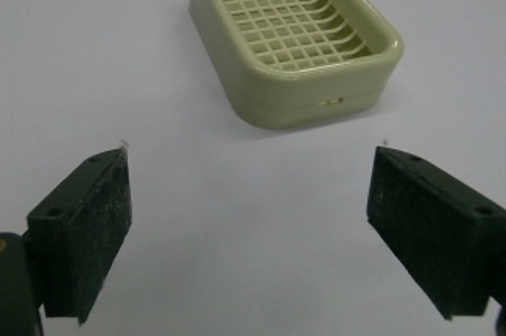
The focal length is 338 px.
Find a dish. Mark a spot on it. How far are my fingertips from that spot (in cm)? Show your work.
Where the fingertips would meet: pixel (245, 168), depth: about 11.2 cm
Dish: pixel (293, 36), depth: about 18.5 cm
Ahead = object depth - fingertip depth = 18.5 - 11.2 = 7.3 cm
Right of the fingertips: about 3.3 cm
Down from the fingertips: about -6.8 cm
Total distance = sqrt(ahead^2 + right^2 + down^2) = sqrt(7.3^2 + 3.3^2 + (-6.8)^2) = 10.5 cm
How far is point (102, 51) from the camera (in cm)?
19.4
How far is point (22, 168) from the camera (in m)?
0.149
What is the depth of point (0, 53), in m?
0.189
